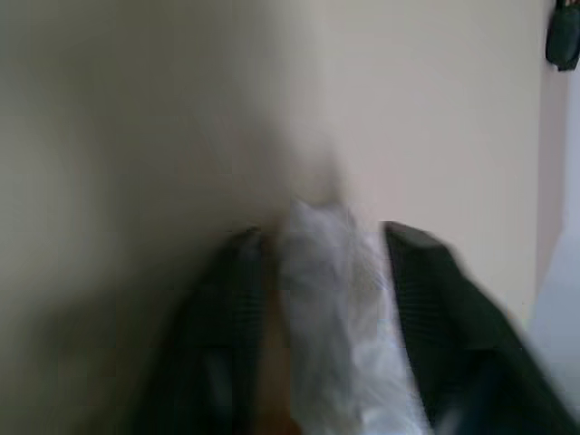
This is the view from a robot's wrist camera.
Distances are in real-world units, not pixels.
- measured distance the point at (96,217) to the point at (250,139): 4.6 centimeters
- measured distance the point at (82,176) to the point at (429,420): 8.7 centimeters
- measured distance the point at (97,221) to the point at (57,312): 1.9 centimeters
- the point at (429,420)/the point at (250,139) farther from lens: the point at (250,139)
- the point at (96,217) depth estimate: 7.4 centimeters
